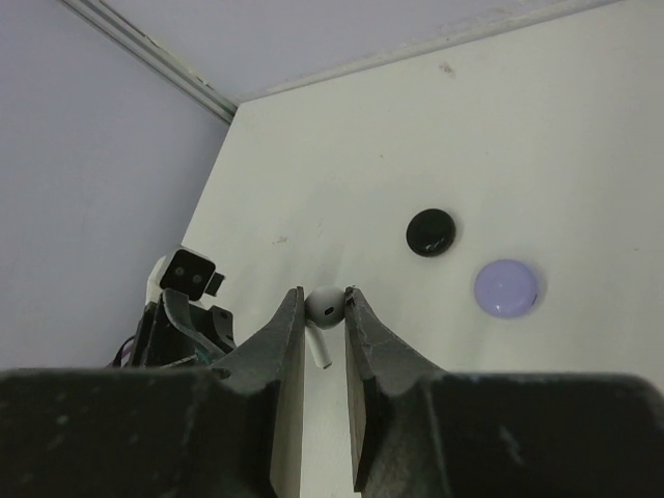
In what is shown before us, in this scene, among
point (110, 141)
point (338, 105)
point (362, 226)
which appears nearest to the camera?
point (362, 226)

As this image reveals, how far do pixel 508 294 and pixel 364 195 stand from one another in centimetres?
21.8

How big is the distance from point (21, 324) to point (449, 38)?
722 millimetres

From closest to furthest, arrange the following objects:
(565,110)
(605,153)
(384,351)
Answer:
(384,351) < (605,153) < (565,110)

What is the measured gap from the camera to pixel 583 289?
0.991ft

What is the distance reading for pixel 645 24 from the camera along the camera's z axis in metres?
0.349

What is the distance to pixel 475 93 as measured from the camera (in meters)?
0.436

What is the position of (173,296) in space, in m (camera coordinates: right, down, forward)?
(-0.128, 0.037, 0.326)

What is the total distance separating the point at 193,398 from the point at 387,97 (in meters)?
0.541

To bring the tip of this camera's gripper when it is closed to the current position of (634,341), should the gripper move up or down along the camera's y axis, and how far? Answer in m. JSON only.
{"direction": "down", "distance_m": 0.045}

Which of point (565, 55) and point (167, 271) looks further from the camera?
point (565, 55)

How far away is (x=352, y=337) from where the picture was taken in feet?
0.324

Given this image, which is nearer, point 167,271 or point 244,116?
point 167,271

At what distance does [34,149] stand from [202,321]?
470 mm

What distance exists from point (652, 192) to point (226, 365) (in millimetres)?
345

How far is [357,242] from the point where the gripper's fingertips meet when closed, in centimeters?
31.4

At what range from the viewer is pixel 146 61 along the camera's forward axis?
27.20 inches

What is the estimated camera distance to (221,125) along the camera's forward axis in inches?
32.10

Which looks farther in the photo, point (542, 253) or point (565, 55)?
point (565, 55)

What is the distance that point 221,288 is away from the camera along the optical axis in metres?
0.592

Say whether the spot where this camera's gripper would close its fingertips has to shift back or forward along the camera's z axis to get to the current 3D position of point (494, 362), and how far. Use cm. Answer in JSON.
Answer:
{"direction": "forward", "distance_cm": 17.3}

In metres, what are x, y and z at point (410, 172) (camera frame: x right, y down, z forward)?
(0.087, -0.086, 0.451)

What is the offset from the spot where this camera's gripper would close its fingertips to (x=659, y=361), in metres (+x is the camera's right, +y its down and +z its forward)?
(0.215, 0.055, 0.111)

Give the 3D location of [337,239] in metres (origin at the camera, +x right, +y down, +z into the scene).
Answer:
(0.007, -0.013, 0.483)

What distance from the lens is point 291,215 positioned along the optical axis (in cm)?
55.6

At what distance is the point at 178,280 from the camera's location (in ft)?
1.187

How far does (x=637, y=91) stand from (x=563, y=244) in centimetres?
14.3
